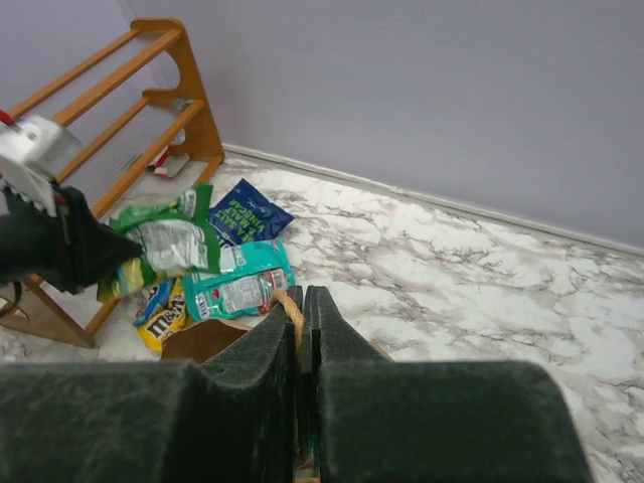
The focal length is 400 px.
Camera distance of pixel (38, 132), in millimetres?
305 mm

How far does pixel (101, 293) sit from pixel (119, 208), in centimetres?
45.1 cm

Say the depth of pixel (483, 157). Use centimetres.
67.2 cm

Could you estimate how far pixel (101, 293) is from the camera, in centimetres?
43.1 cm

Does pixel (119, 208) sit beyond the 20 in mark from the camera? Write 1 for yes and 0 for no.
1

